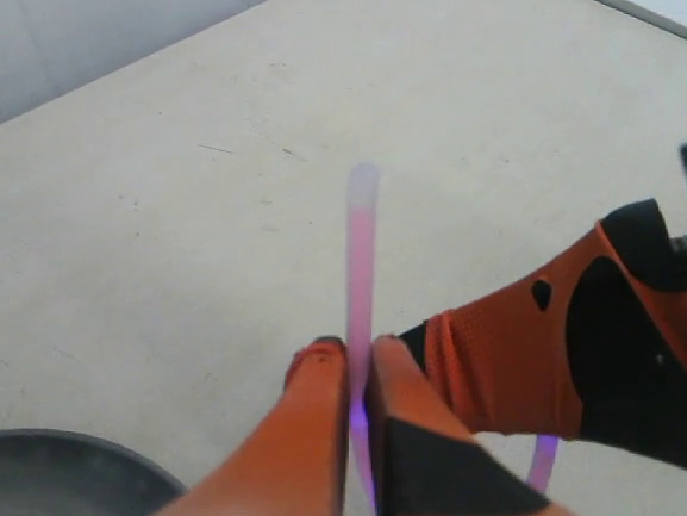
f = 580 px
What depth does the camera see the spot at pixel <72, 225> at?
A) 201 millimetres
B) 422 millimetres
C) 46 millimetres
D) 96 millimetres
B
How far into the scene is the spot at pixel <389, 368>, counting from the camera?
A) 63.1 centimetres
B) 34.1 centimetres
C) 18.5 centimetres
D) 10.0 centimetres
D
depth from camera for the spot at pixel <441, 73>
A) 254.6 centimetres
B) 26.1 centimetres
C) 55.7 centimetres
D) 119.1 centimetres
C
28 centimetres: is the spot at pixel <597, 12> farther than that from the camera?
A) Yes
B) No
A
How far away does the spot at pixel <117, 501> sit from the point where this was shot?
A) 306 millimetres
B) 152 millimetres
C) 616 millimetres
A
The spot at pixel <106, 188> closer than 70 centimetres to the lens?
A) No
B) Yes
B
